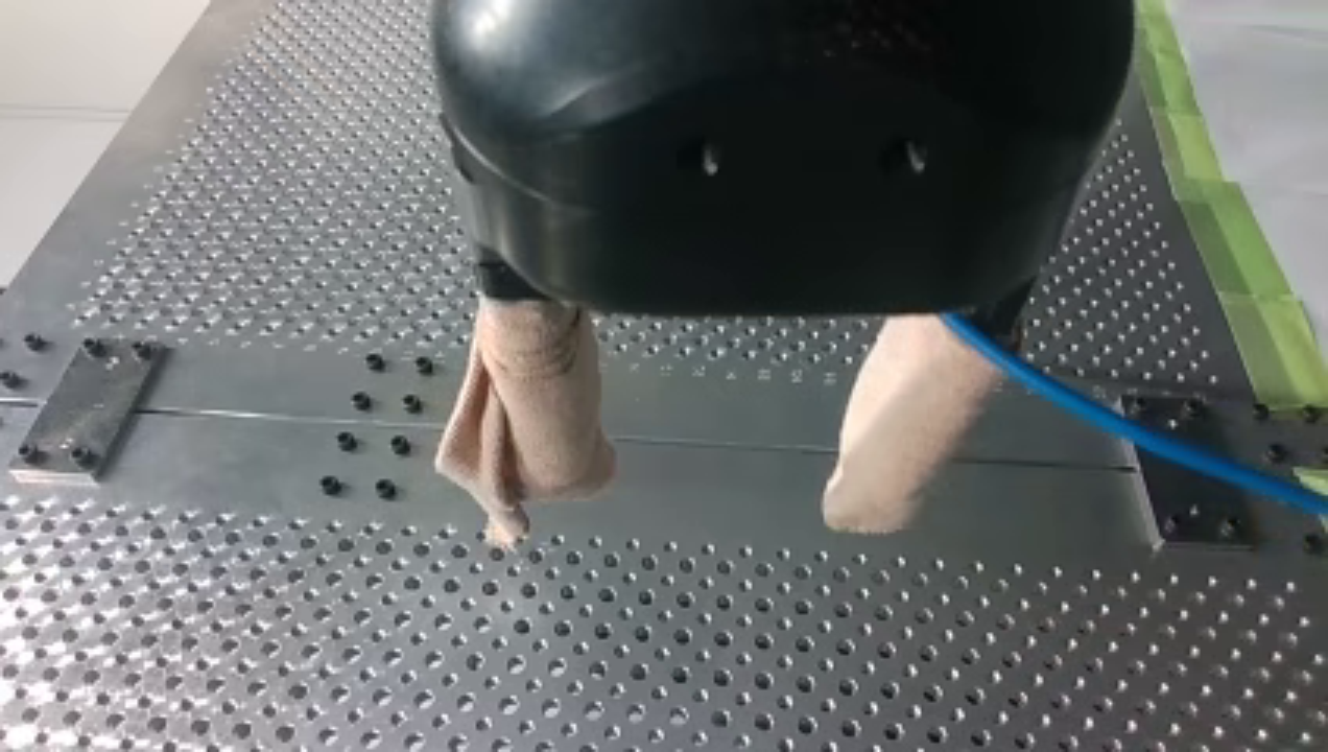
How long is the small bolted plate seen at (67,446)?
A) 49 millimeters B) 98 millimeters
B) 98 millimeters
